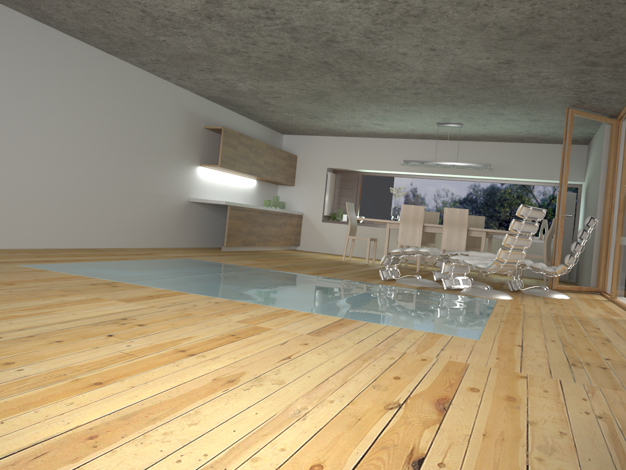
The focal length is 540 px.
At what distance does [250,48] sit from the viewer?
6.01 metres

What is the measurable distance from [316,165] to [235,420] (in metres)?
10.1

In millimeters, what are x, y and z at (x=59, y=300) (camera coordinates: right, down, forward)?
(-1435, 464, 3069)

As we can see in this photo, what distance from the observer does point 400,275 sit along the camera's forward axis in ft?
23.9

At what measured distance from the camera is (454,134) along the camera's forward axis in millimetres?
9898

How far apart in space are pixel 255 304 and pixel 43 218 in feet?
12.0

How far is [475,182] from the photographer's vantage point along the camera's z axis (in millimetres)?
10706

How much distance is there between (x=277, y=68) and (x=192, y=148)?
256 cm

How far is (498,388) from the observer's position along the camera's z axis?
6.99 feet

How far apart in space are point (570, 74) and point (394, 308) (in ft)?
11.8

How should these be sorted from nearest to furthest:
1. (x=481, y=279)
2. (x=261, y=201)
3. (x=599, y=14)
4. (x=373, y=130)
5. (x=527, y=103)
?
1. (x=599, y=14)
2. (x=527, y=103)
3. (x=481, y=279)
4. (x=373, y=130)
5. (x=261, y=201)

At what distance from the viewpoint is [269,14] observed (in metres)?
4.98

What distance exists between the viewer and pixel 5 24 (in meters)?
5.46

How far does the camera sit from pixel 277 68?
6.73 m

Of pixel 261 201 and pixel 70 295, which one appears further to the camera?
pixel 261 201

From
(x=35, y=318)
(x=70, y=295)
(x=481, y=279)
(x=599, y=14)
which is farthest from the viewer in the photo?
(x=481, y=279)

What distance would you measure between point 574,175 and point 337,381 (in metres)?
6.30

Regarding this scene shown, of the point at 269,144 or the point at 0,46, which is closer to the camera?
the point at 0,46

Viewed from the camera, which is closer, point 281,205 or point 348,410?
point 348,410

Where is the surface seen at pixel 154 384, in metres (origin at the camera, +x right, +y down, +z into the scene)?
(-0.52, 0.54, 1.77)

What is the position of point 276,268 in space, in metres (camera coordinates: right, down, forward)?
(-0.43, 0.60, 6.47)

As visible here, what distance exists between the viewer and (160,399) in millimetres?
1629

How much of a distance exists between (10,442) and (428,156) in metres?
9.99
